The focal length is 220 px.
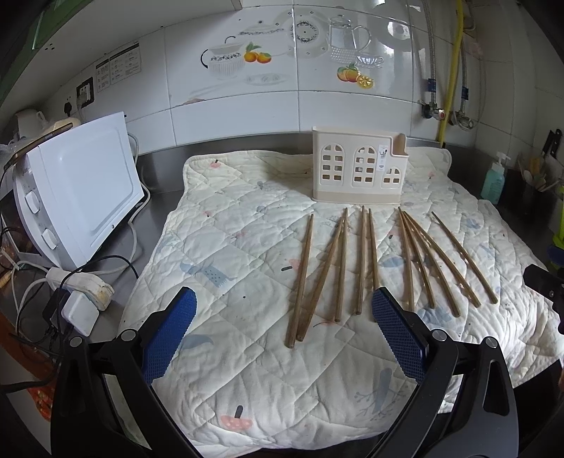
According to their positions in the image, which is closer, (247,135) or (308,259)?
(308,259)

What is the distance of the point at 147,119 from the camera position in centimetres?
44.9

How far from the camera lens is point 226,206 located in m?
0.426

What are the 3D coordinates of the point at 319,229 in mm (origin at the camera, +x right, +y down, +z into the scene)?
(57, 3, 346)

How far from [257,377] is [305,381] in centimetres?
4.3

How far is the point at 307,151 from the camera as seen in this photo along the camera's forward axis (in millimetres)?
516

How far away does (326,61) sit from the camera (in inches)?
16.08

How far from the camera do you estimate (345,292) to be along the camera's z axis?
24.2cm

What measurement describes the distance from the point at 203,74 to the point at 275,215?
39.7 cm

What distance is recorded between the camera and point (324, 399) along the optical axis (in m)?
0.143

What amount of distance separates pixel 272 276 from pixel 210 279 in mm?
81

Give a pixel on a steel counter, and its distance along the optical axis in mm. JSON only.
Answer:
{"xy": [158, 176], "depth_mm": 528}

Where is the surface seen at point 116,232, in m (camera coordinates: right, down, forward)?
(-0.383, 0.011, 0.388)

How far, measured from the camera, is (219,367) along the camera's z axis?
0.170m

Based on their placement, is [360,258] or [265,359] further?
[360,258]

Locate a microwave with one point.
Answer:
(81,190)

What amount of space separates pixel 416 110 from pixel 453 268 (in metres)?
0.481

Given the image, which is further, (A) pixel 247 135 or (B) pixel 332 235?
(A) pixel 247 135

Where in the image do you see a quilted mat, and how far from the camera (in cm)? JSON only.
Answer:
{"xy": [246, 369], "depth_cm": 17.0}

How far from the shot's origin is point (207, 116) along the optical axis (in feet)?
1.549
